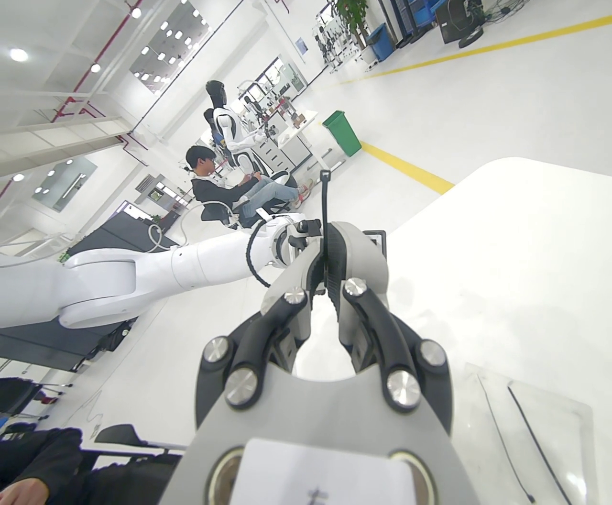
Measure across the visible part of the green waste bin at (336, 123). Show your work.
True size ≈ 48.6 cm
Edges: (331, 115), (358, 150)
Size in pixels = √((358 − 331)² + (150 − 115)²) = 44 px
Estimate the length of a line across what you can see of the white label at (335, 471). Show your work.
True size ≈ 3.6 cm
Edges: (239, 471), (410, 471)
Size in pixels = 410 − 239 = 171 px
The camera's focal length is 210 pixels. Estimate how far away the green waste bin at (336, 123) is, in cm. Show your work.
Distance = focal length × true size / size in pixels = 210 × 48.6 / 44 = 232.0 cm
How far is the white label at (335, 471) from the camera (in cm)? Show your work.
Distance = focal length × true size / size in pixels = 210 × 3.6 / 171 = 4.4 cm
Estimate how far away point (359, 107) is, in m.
3.484
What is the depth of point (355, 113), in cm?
341.6
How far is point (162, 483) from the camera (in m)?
0.612
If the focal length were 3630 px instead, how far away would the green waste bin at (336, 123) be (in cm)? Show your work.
Distance = focal length × true size / size in pixels = 3630 × 48.6 / 44 = 4009.5 cm
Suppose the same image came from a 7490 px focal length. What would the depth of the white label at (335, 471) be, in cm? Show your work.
Distance = focal length × true size / size in pixels = 7490 × 3.6 / 171 = 157.7 cm
